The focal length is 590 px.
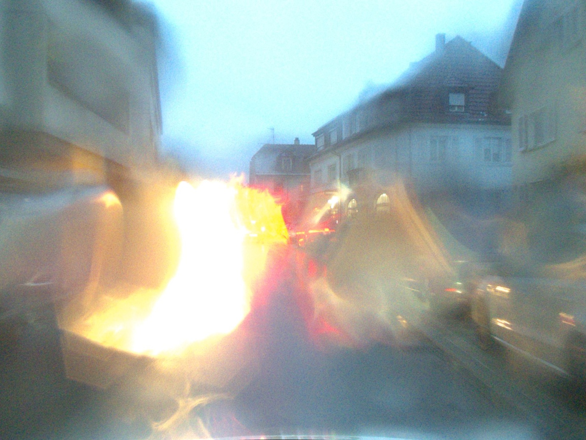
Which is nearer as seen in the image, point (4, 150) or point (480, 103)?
point (4, 150)

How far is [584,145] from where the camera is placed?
18.2m

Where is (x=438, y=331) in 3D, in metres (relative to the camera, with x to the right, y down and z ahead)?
(2.02, 1.47, 8.22)

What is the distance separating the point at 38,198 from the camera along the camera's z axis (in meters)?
18.9

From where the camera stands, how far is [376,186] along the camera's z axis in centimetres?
4142

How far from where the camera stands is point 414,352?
7100mm

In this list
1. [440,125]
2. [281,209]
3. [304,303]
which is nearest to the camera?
[304,303]

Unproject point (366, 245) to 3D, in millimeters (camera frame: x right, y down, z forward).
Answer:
(2459, 802, 19888)

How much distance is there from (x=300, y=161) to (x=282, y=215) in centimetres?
766

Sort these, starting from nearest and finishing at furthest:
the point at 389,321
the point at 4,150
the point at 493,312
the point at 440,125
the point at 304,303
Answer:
the point at 493,312, the point at 389,321, the point at 304,303, the point at 4,150, the point at 440,125

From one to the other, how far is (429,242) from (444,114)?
30.1 m

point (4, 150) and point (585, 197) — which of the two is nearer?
point (585, 197)

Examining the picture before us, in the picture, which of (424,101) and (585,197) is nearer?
(585,197)

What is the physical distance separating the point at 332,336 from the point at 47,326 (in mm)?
6898

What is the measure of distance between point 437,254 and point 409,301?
183 cm

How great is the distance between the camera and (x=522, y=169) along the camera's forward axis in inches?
905

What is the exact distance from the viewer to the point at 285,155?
2774 inches

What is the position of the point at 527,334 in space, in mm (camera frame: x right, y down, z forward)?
(2287, 1070, 5825)

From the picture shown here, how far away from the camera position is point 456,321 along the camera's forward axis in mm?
9040

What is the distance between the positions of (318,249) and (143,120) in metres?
11.4

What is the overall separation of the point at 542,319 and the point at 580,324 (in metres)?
0.80

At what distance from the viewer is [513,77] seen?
23172 millimetres

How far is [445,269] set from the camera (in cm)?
920
